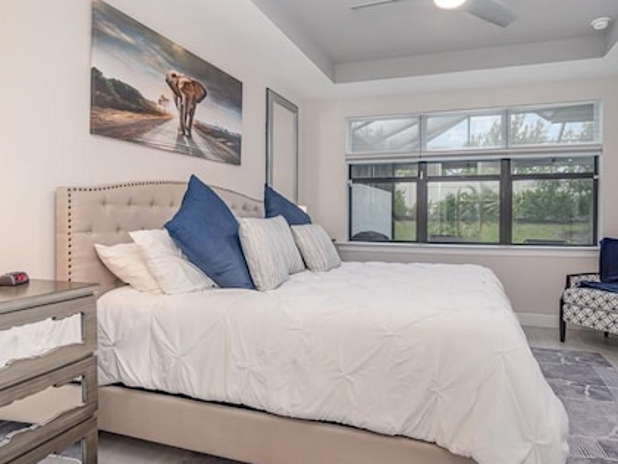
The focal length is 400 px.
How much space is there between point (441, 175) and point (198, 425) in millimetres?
3590

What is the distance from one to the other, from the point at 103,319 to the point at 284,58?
8.66 ft

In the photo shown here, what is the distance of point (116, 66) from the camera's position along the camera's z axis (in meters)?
2.46

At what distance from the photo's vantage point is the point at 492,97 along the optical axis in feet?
13.3

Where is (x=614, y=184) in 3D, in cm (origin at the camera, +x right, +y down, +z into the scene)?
(306, -48, 360)

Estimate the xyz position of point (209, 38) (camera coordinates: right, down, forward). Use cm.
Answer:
(-75, -151, 319)

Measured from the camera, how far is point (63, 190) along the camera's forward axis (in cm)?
217

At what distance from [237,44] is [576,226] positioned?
148 inches

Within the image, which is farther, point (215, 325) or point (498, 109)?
point (498, 109)

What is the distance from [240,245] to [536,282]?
10.6ft

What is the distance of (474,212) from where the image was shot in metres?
4.28

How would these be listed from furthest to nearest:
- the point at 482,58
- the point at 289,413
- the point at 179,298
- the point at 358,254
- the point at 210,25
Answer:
the point at 358,254 → the point at 482,58 → the point at 210,25 → the point at 179,298 → the point at 289,413

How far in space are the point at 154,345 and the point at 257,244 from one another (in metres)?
0.69

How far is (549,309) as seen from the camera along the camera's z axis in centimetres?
385

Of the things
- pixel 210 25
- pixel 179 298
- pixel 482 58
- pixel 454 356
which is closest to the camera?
pixel 454 356

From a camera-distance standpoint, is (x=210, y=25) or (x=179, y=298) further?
(x=210, y=25)

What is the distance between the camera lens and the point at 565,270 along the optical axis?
12.4 feet

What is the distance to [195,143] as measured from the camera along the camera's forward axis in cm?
309

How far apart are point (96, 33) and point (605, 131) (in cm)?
433

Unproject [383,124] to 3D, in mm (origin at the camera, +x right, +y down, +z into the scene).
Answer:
(927, -1307, 4686)

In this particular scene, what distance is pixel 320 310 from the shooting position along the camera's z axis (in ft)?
5.52

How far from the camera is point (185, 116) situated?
2.98 metres

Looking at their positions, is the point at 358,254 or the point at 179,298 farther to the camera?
the point at 358,254
